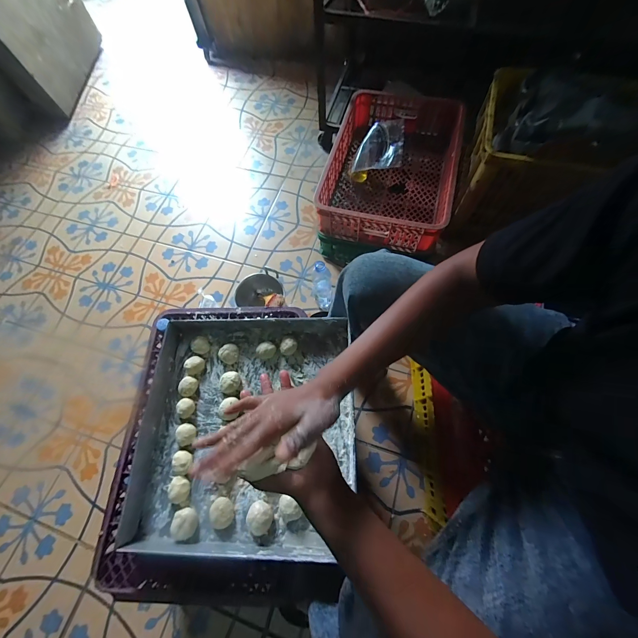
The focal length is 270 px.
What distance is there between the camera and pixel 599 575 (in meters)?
0.321

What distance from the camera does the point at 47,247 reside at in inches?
48.31

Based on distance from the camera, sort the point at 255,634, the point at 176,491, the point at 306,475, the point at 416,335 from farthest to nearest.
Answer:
1. the point at 255,634
2. the point at 176,491
3. the point at 416,335
4. the point at 306,475

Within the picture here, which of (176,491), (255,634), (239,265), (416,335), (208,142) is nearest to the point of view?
(416,335)

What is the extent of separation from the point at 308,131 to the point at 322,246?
2.531 feet

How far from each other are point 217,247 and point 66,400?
2.621 ft

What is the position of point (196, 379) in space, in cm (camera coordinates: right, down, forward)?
(-29.4, 14.5, 65.8)

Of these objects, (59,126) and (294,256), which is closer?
(294,256)

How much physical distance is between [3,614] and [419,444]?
1.218 m

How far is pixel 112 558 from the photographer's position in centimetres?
54.2

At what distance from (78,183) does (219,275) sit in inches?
39.94

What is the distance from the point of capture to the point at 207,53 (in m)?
1.837

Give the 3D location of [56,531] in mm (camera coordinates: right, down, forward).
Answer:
(-767, 621, 799)

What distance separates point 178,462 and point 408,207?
3.420 ft

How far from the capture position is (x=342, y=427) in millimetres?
602

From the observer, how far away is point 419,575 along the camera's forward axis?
27.8 cm

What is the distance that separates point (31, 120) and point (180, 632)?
2395mm

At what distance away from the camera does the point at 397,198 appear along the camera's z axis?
3.351 feet

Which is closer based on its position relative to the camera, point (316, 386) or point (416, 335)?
point (316, 386)

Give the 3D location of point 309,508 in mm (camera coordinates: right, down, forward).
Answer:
(-11, 211, 305)

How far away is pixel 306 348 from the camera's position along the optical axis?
0.678 metres

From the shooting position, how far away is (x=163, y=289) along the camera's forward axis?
3.616 feet

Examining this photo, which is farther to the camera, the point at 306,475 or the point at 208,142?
the point at 208,142
